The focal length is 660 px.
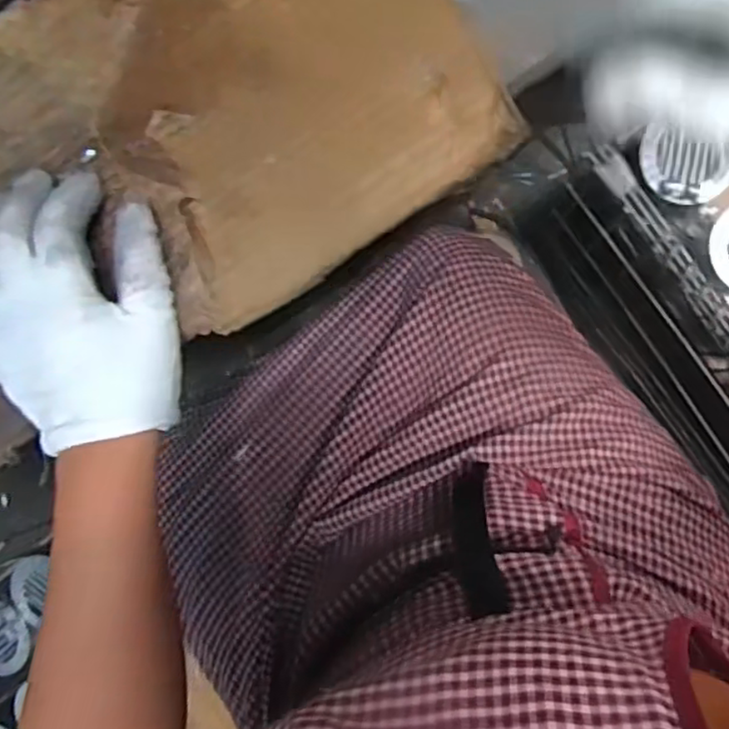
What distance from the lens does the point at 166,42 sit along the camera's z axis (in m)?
0.39

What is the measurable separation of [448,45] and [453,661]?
0.985ft

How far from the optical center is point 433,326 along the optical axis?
1.791ft

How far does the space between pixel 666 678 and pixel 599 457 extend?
9.16 inches

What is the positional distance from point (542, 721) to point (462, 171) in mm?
269

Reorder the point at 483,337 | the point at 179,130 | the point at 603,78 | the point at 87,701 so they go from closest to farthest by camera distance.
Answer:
the point at 603,78, the point at 87,701, the point at 179,130, the point at 483,337

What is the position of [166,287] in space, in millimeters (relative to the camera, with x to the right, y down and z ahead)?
(-103, -39, 393)

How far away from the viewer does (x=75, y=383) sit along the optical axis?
15.07 inches

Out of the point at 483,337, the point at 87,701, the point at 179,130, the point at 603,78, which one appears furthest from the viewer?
the point at 483,337

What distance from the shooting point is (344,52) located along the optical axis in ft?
1.21

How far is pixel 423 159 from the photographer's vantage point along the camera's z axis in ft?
1.19

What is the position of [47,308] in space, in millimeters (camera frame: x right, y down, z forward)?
(-156, -26, 379)

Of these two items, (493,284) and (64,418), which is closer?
(64,418)

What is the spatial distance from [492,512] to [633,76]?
11.21 inches

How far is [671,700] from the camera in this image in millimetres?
216

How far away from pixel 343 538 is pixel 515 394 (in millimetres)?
178

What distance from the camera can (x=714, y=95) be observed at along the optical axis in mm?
201

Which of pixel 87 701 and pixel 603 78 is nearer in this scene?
pixel 603 78

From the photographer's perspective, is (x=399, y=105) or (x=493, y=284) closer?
(x=399, y=105)

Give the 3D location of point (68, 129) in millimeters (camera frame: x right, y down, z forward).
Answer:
(-156, -126, 414)

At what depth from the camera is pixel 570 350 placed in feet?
1.69

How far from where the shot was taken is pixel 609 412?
0.47 meters

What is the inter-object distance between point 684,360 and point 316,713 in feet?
2.24
